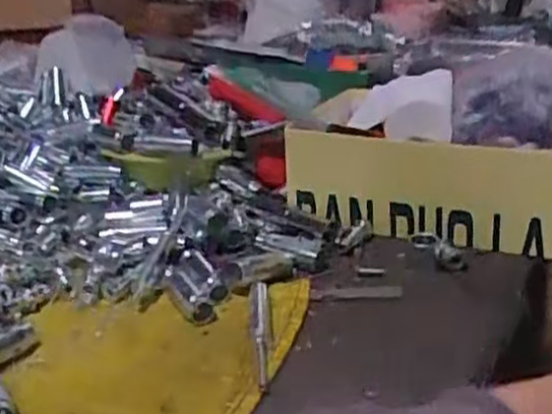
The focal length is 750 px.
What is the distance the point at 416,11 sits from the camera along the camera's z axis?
2103 millimetres

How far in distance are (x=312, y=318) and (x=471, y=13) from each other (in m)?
2.177

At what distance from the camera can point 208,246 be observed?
0.738 metres

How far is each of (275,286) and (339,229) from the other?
0.373 ft

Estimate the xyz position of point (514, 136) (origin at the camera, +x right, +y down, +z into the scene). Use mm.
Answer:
(260, -77, 823)

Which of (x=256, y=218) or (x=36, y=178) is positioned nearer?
(x=256, y=218)

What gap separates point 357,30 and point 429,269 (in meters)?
1.218

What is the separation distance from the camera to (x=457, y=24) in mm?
2397

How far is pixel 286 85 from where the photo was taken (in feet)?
3.330

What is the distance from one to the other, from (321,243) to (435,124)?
0.789ft

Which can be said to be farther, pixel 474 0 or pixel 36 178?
pixel 474 0

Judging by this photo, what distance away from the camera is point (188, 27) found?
1767mm

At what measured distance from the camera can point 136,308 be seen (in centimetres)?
66.0

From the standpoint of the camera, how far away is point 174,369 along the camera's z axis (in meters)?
0.581

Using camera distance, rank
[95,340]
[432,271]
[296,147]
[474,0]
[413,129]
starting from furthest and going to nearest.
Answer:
[474,0]
[413,129]
[296,147]
[432,271]
[95,340]

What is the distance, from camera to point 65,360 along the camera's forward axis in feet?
1.950

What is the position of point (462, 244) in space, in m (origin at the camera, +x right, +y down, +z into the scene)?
(0.190, 0.038, 0.764)

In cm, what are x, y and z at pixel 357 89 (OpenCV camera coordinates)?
(10.9, -15.6, 100.7)

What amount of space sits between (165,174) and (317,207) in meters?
0.182

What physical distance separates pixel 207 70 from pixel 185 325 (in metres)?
0.513

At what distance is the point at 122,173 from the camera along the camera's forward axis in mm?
880

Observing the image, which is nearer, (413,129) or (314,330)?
(314,330)

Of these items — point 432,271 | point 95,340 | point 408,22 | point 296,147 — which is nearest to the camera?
point 95,340
